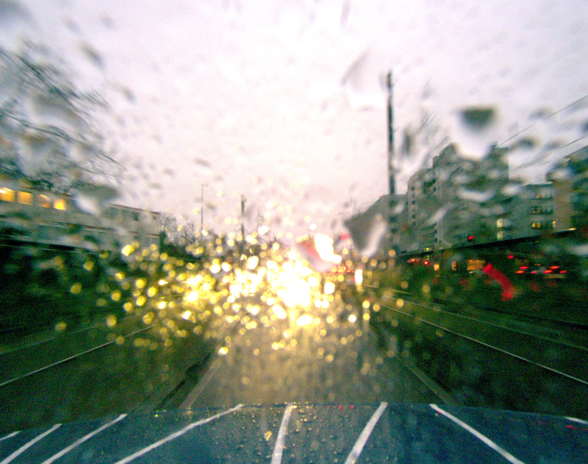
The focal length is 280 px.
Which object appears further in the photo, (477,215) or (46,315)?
(477,215)

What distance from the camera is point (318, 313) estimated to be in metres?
8.83

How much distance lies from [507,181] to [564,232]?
4770cm

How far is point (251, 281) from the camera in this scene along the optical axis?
2878 cm

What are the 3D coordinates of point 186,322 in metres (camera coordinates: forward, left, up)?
(6.31, 2.53, -2.14)

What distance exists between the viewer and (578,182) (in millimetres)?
37094

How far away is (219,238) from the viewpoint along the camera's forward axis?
56408mm

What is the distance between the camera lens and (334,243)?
2846 centimetres

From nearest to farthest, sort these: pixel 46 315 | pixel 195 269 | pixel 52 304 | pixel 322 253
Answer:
1. pixel 195 269
2. pixel 46 315
3. pixel 52 304
4. pixel 322 253

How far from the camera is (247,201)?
51.3 feet

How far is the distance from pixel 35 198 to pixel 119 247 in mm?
8186

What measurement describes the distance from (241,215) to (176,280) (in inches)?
369

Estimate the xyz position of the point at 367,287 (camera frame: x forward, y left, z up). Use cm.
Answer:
(970, -259, -197)

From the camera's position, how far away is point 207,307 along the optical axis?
306 inches

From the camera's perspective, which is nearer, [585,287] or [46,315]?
[46,315]

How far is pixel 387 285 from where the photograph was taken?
24.8 ft

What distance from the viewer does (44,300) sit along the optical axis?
450 inches

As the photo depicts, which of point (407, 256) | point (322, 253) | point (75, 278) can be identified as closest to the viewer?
point (75, 278)

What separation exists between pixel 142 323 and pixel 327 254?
45412 mm

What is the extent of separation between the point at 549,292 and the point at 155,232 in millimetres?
36275

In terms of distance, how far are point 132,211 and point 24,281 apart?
74.5ft

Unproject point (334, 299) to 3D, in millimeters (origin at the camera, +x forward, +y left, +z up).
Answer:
(11666, -1713, -2893)

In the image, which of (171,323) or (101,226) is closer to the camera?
(171,323)
